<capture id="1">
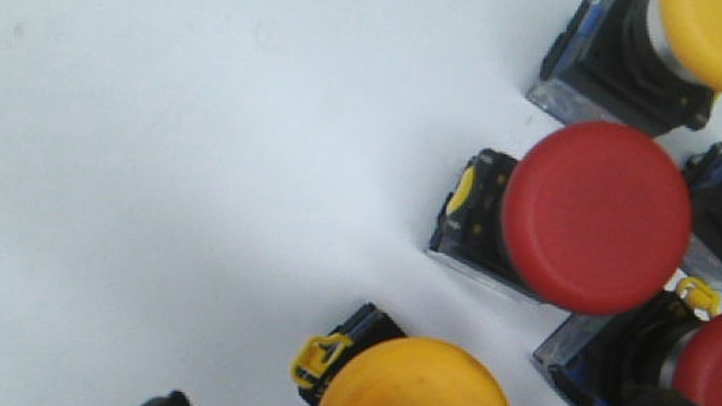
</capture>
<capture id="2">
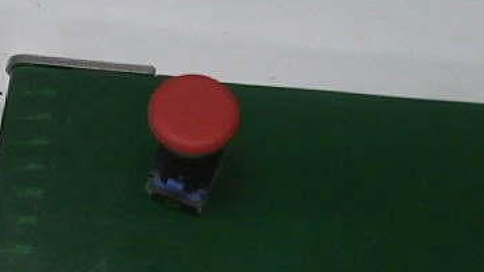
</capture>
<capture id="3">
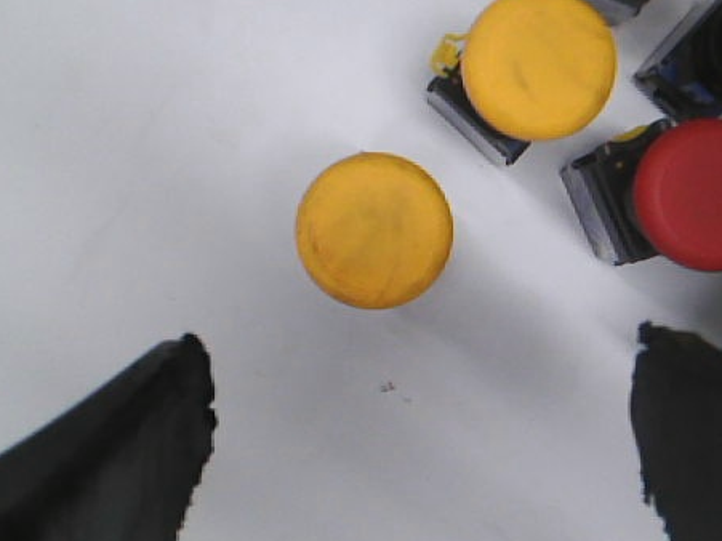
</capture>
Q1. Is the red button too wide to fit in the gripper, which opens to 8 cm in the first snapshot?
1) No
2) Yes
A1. 1) No

